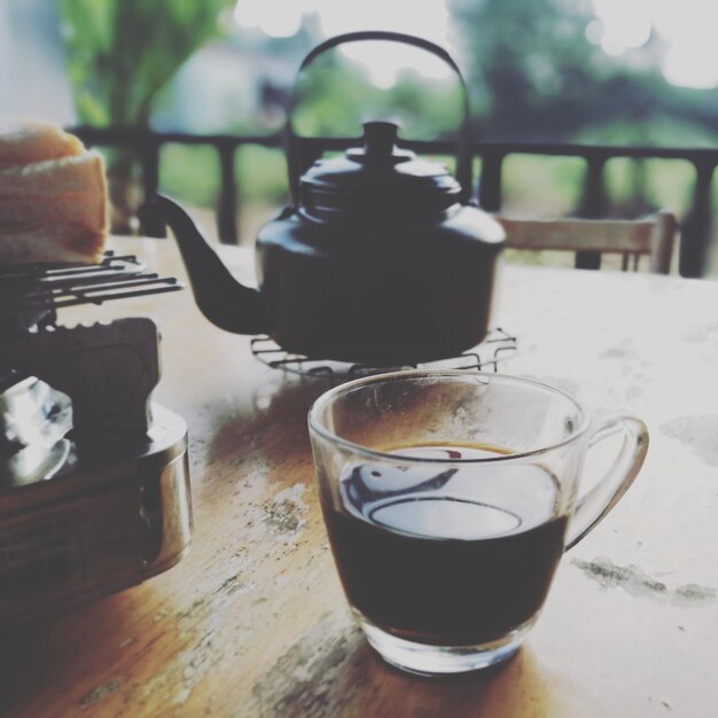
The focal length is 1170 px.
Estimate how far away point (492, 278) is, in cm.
65.3
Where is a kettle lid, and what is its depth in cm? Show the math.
Pixel: (377, 179)
Edges: (299, 181), (453, 178)
Size in pixels = √((453 − 299)² + (181 − 178)²) = 154 px
Actual size ≈ 8.6 cm
Distance from the camera = focal length × actual size ÷ size in pixels = 1170 × 8.6 ÷ 154 = 65.3 cm
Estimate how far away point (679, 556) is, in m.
0.485
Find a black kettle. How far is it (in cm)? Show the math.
Pixel: (361, 251)
Edges: (196, 296), (492, 220)
Size in pixels = √((492 − 196)² + (296 − 220)²) = 306 px
Actual size ≈ 16.7 cm
Distance from the camera = focal length × actual size ÷ size in pixels = 1170 × 16.7 ÷ 306 = 63.9 cm
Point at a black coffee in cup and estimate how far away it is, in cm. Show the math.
Pixel: (446, 546)
Edges: (332, 541), (561, 548)
Size in pixels = √((561 − 332)² + (548 − 541)²) = 229 px
Actual size ≈ 8.2 cm
Distance from the camera = focal length × actual size ÷ size in pixels = 1170 × 8.2 ÷ 229 = 41.9 cm
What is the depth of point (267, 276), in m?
0.650
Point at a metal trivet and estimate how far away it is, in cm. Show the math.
Pixel: (357, 371)
Edges: (263, 361), (515, 350)
Size in pixels = √((515 − 263)² + (361 − 350)²) = 252 px
Actual size ≈ 14.9 cm
Distance from the camera = focal length × actual size ÷ size in pixels = 1170 × 14.9 ÷ 252 = 69.2 cm
